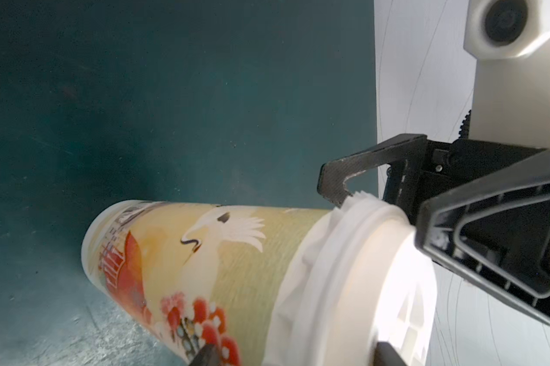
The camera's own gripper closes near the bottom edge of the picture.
how do i move the hand so it points straight at the leak-proof paper seen at [279, 343], left/right and up/down 0.2 inches left, 0.8 inches up
Which ways, and how much each, should the gripper shift so its fingertips land on the rigid white lid seen at [360, 290]? 0.7 inches right, 1.3 inches up, 0.1 inches back
